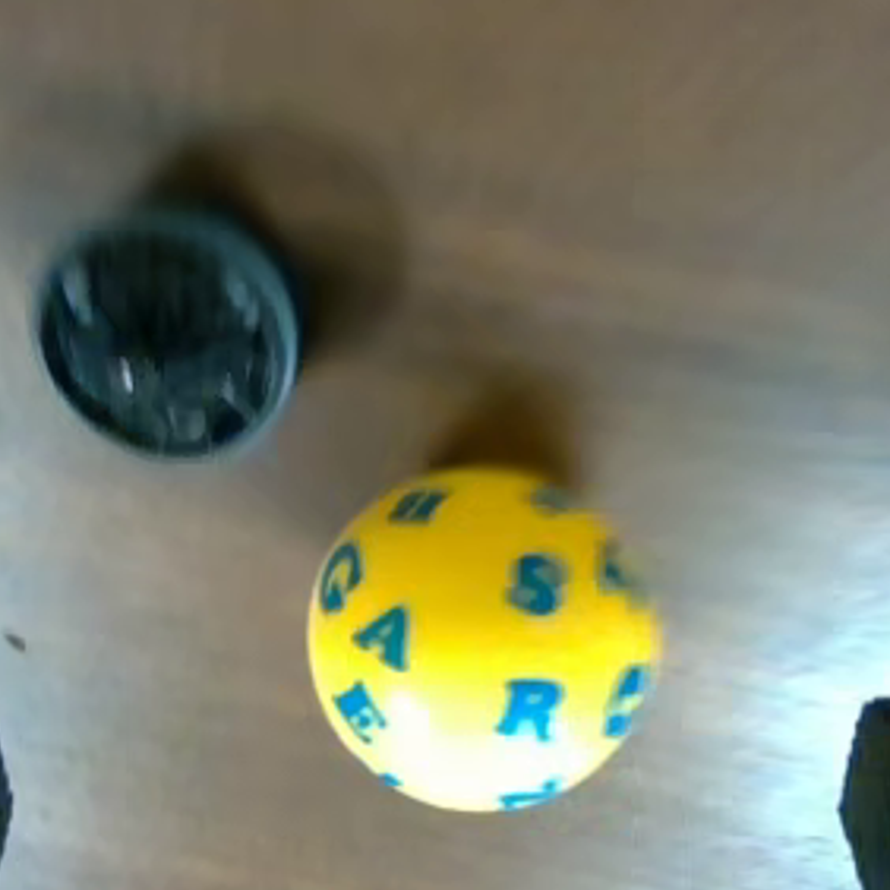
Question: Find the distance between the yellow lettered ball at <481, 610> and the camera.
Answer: 6.8 in, roughly.

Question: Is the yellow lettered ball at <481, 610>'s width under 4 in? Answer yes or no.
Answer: Yes.

